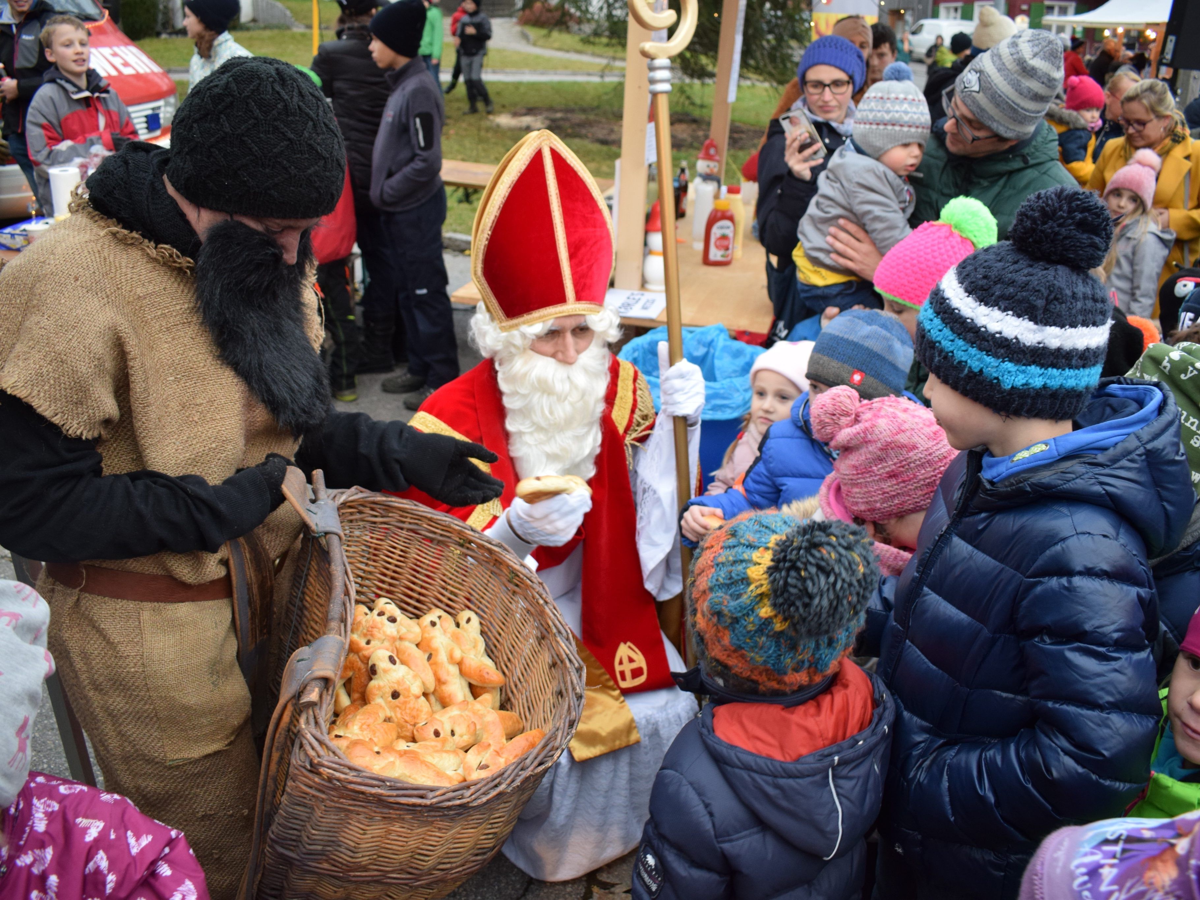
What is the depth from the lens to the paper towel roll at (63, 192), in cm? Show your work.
Opposite edges: (54, 166), (61, 220)
True size across the line of sight ≈ 22.5 cm
Apparent size = √((61 − 54)² + (220 − 166)²) = 54 px
Focal length ≈ 900 px
Depth = focal length × true size / apparent size = 900 × 22.5 / 54 = 375.0 cm
